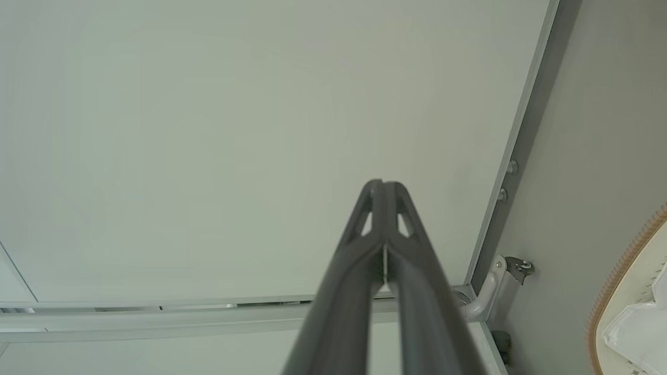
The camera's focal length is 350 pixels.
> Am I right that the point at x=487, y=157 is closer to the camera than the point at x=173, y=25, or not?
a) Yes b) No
b) No
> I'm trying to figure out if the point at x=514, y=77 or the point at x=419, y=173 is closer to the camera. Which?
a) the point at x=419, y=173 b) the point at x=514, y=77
b) the point at x=514, y=77
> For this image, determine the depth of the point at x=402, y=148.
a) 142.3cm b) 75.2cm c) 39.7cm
b) 75.2cm
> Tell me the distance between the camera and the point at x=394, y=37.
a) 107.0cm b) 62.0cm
b) 62.0cm
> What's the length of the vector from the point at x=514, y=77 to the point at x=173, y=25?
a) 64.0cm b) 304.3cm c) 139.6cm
a) 64.0cm
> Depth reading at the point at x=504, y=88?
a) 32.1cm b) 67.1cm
b) 67.1cm
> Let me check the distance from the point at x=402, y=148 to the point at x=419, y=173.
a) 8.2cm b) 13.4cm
a) 8.2cm
